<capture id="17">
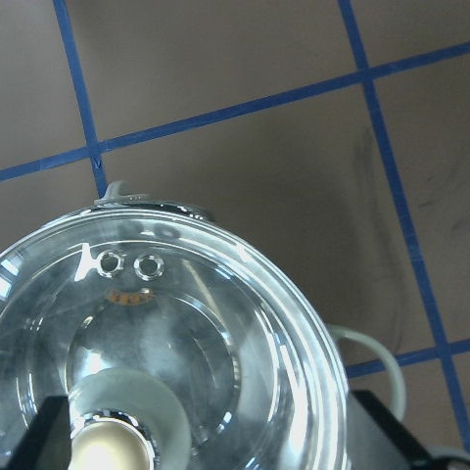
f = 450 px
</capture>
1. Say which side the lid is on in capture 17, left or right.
left
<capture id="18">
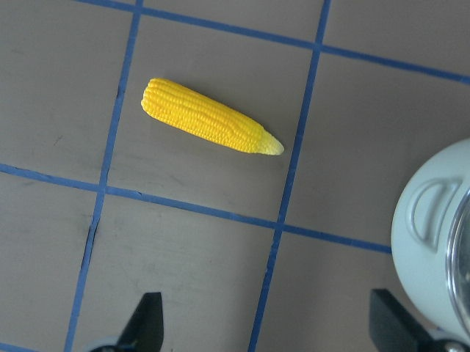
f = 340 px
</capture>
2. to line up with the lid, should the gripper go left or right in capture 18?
right
